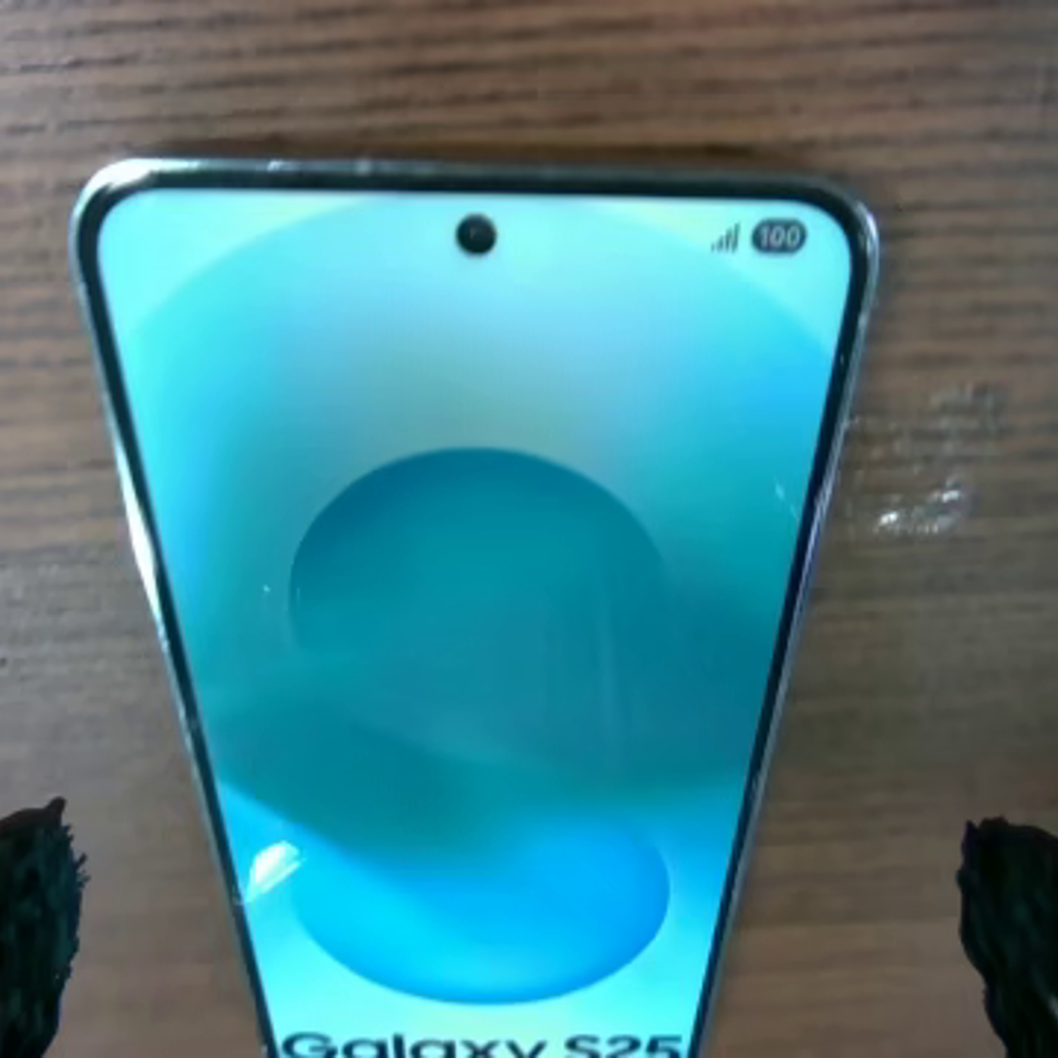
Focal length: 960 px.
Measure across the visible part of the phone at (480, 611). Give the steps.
Actual size: about 7.4 cm
Opposite edges: (154, 607), (797, 616)
Size in the image = sqrt((797 - 154)^2 + (616 - 607)^2) = 643 px
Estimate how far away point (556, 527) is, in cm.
10.2
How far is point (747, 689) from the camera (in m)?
0.117
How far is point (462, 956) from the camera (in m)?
0.141
